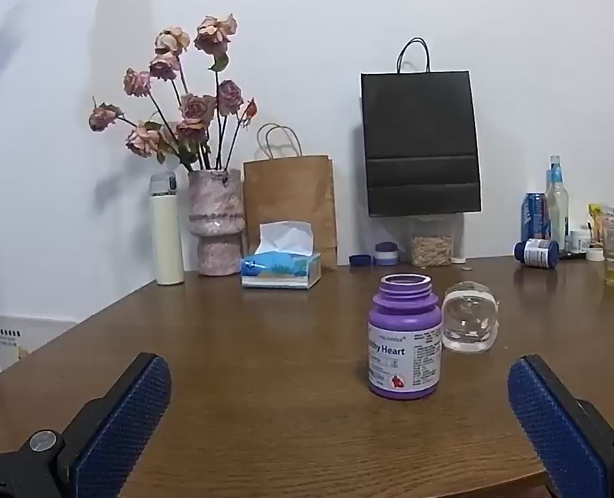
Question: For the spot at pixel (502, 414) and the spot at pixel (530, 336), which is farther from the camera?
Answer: the spot at pixel (530, 336)

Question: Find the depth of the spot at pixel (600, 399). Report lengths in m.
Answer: 0.252 meters

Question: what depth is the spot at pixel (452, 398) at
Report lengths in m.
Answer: 0.305 meters

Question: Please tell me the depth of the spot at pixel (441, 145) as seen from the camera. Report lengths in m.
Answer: 0.810 meters

